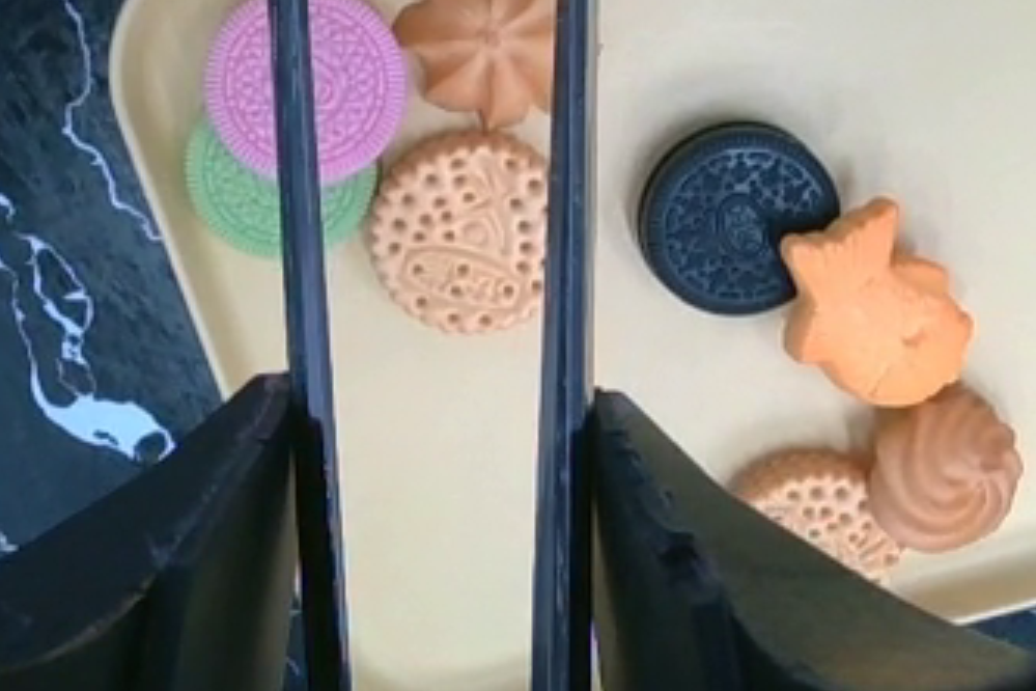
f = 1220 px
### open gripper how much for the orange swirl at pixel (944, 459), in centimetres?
3.8 centimetres

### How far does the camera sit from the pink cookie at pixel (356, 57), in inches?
10.5 inches

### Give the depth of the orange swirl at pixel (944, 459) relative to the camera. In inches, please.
11.6 inches

